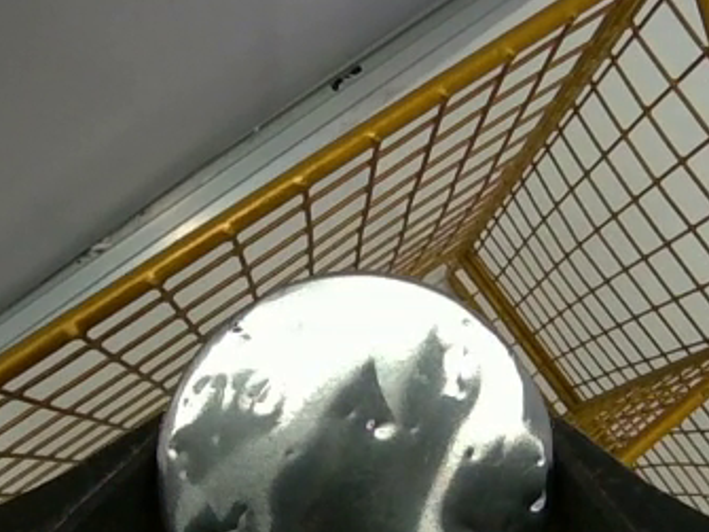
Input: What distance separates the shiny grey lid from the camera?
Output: ~11.3 cm
